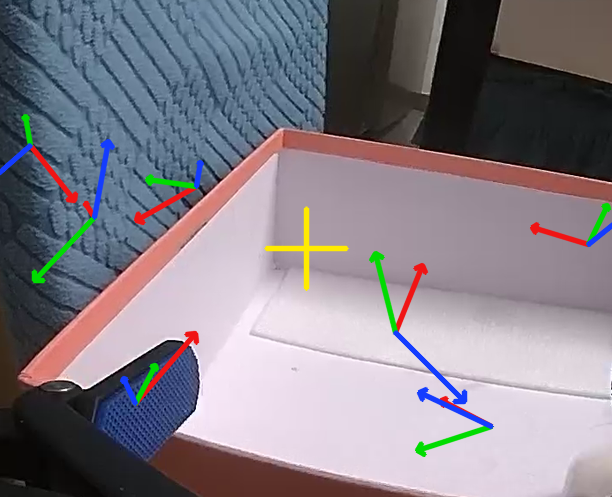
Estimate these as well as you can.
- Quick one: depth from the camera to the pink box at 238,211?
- 0.402 m.
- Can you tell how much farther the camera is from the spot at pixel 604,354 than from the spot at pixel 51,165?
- 0.187 m.
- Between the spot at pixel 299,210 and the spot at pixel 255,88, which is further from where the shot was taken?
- The spot at pixel 299,210.
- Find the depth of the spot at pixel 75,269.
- 0.248 m.
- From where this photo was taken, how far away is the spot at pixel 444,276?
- 0.472 m.
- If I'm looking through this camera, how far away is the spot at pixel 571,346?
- 0.420 m.
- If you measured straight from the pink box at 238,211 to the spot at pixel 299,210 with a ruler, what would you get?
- 0.084 m.
